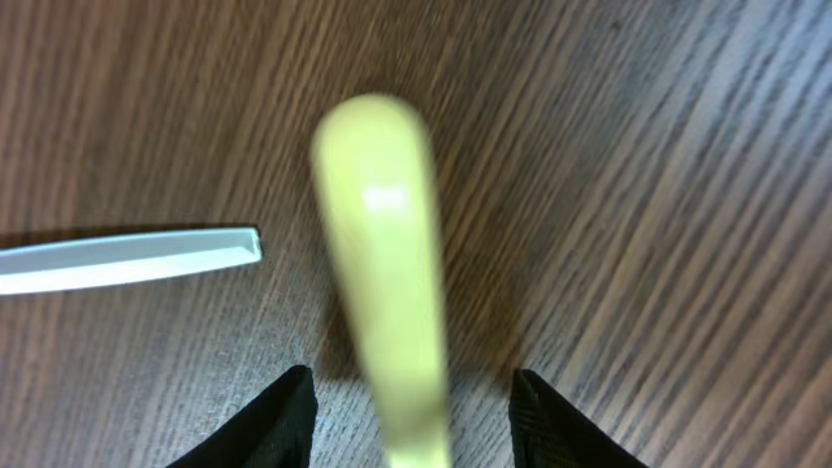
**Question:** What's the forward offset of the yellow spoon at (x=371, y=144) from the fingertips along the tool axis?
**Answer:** 9 millimetres

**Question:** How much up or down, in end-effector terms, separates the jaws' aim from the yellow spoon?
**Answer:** up: 53 millimetres

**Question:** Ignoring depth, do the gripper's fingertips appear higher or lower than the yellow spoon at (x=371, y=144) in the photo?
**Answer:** lower

